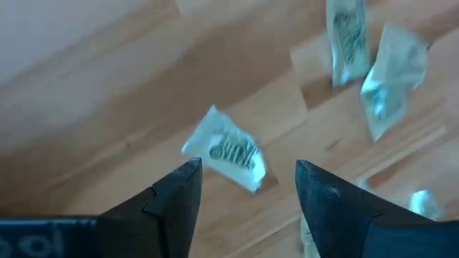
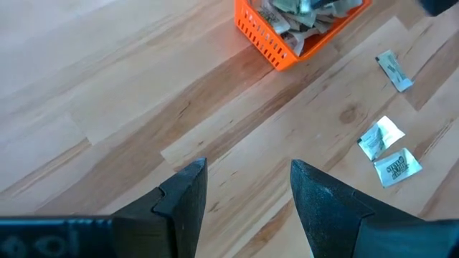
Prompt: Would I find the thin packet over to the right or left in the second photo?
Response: Right

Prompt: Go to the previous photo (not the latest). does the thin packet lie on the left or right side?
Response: Right

